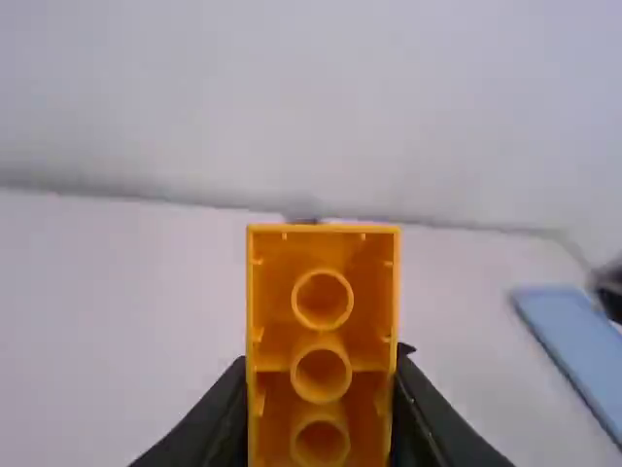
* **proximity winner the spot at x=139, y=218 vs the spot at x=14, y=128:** spot at x=14, y=128
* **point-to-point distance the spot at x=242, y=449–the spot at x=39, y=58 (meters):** 0.388
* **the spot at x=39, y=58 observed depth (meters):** 0.324
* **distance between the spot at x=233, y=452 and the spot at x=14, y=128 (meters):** 0.417
